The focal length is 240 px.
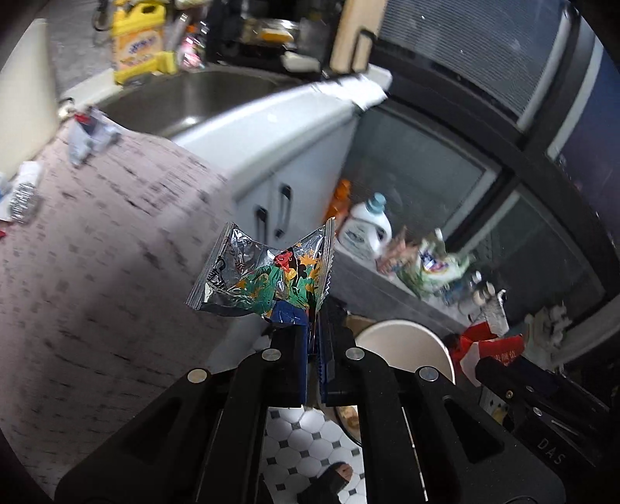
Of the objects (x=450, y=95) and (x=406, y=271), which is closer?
(x=450, y=95)

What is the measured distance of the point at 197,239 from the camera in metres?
0.192

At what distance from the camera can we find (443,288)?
0.809 metres

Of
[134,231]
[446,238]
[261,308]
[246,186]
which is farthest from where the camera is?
[446,238]

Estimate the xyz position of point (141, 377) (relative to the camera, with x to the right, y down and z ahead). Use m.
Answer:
(-0.179, 0.137, 0.178)

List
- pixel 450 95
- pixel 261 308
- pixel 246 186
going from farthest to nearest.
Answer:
pixel 450 95 → pixel 246 186 → pixel 261 308

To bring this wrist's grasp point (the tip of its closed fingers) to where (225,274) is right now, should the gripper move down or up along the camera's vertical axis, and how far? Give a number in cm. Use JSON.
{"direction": "up", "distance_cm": 2.2}

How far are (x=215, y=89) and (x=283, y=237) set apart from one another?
15.60 inches

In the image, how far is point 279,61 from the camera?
39.5 centimetres

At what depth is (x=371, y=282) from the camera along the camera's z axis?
90.8cm

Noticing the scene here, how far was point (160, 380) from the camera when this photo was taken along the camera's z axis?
0.217m

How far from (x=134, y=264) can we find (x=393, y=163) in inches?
28.65

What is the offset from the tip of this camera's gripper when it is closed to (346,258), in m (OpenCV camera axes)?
(0.137, 0.003, 0.755)

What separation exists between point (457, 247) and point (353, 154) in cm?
48.2

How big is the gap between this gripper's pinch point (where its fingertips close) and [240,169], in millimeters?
145

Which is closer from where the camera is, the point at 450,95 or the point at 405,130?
the point at 450,95

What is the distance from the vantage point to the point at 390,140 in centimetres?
63.7

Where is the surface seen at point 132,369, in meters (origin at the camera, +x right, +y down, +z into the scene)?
(-0.172, 0.118, 0.161)

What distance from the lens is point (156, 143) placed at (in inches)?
7.64

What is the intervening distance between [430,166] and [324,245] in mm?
649

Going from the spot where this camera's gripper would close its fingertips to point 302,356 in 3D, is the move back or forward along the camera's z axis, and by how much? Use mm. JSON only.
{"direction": "back", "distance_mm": 51}

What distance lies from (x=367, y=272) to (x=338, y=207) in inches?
10.93

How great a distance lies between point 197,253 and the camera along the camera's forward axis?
20.1 centimetres

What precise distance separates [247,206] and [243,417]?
0.844 ft

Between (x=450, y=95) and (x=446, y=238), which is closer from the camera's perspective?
(x=450, y=95)

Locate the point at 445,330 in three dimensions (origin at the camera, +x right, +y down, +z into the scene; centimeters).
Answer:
(58.1, 35.2, 86.7)

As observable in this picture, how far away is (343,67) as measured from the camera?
0.360 meters
